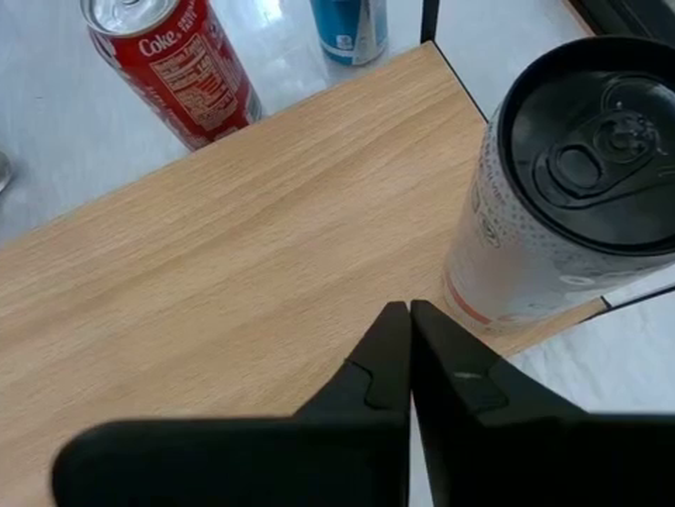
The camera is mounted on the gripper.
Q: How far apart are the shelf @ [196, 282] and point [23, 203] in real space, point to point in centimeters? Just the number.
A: 18.2
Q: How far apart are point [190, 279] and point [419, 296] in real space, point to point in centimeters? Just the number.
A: 13.3
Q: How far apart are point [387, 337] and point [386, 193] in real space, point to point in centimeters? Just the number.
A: 19.4
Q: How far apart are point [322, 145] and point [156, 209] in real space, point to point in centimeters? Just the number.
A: 10.9
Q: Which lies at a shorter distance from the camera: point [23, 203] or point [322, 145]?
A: point [322, 145]
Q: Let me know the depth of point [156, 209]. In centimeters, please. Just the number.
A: 28.6
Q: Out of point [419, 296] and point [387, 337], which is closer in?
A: point [387, 337]
